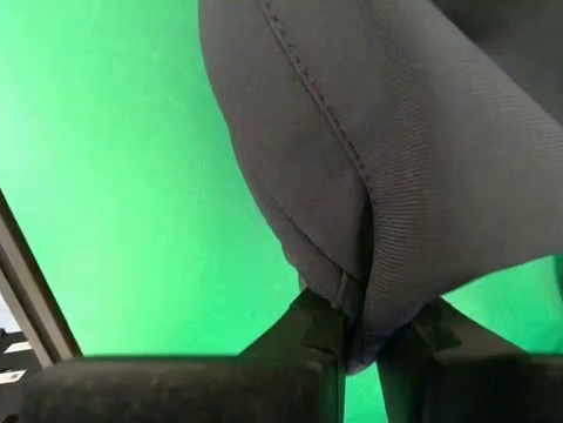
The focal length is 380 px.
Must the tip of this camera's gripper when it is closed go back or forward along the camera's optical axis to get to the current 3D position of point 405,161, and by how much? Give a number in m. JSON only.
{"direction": "back", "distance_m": 0.024}

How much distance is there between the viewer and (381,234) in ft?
0.27

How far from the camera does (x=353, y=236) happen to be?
0.292ft

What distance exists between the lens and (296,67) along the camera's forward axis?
9.5cm

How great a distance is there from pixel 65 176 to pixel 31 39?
0.194ft

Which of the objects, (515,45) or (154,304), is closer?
(515,45)

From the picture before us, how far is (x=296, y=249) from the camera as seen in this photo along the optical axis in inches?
3.82

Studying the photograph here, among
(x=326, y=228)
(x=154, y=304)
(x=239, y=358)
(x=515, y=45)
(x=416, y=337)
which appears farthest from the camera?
(x=154, y=304)

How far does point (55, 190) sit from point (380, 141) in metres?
0.17

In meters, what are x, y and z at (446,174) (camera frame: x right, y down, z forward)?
(0.037, -0.008, 0.081)

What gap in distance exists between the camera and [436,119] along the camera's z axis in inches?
3.25

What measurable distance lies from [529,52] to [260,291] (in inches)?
6.71

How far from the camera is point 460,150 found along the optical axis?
81 millimetres

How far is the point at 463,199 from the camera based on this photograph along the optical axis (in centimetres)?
8.1

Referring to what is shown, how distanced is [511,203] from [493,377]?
0.05m

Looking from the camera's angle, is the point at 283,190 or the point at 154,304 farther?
the point at 154,304

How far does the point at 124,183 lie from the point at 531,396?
0.608 ft

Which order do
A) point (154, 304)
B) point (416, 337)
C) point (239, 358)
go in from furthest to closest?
point (154, 304) → point (416, 337) → point (239, 358)

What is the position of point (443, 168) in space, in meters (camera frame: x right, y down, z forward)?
(0.036, -0.010, 0.081)

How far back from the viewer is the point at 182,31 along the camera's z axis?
0.525 ft

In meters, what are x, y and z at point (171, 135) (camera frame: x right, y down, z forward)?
(-0.049, -0.034, 0.178)

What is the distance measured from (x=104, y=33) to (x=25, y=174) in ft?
0.26

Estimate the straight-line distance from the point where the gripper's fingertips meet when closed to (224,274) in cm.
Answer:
11.3

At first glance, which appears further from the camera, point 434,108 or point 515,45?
point 515,45

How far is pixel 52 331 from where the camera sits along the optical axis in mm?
224

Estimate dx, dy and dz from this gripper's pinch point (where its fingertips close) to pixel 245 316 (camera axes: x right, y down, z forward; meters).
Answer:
(-0.041, 0.041, 0.110)

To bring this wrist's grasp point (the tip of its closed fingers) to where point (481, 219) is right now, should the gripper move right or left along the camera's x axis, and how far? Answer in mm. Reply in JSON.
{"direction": "right", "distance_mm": 23}
